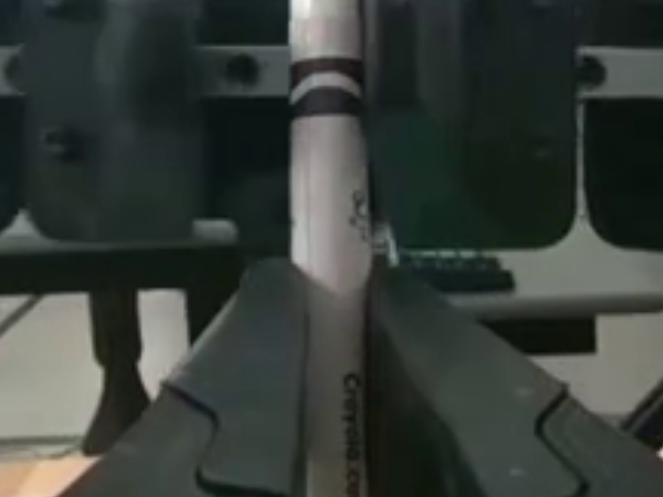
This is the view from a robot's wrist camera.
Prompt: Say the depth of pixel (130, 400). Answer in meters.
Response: 2.860

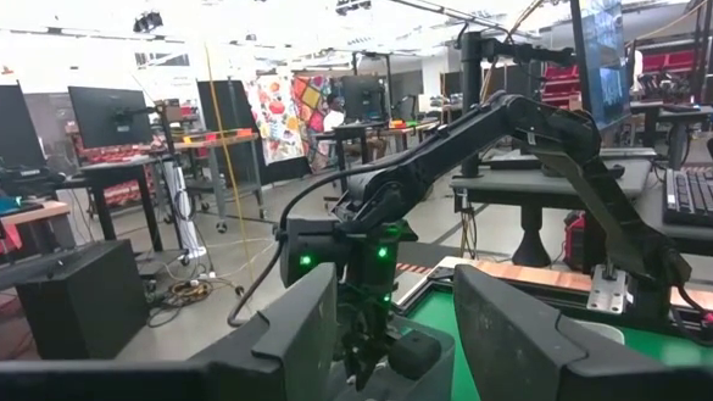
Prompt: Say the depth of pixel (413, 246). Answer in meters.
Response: 3.309

